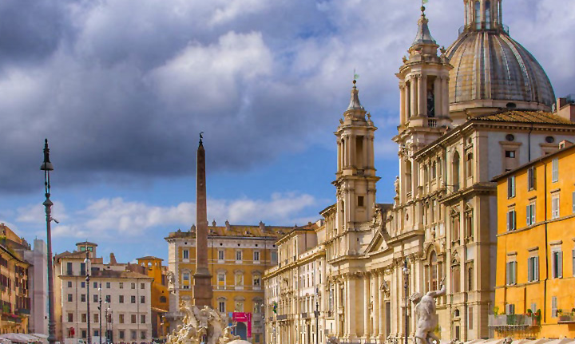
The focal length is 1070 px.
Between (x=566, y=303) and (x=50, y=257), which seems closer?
(x=50, y=257)

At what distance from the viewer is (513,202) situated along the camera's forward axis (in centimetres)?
5967

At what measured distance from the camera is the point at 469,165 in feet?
223

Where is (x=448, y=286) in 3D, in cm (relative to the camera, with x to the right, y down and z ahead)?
(1050, 753, 7047)

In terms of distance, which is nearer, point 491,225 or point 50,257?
point 50,257

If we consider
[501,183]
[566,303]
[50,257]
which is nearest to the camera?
[50,257]

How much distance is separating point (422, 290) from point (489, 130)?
15.4 metres

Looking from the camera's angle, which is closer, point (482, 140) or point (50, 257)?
point (50, 257)

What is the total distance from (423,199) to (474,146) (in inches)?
474

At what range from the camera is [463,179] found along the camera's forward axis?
68.7 m

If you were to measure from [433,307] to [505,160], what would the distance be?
3708 centimetres

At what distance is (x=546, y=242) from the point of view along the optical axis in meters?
54.6

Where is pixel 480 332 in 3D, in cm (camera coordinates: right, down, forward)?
(1148, 958, 6429)

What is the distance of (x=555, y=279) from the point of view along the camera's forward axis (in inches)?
2107

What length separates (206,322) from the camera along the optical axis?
6241 centimetres

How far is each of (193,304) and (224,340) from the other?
16.4 feet

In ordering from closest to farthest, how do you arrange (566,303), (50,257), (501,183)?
(50,257) → (566,303) → (501,183)

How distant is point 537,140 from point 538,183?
12.1 metres

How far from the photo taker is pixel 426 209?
77789 mm

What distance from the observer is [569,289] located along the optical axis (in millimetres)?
52030

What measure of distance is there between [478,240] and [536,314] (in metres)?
10.7

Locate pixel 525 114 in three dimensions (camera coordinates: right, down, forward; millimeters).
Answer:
(15327, -3687, 70068)

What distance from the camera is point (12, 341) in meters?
55.7
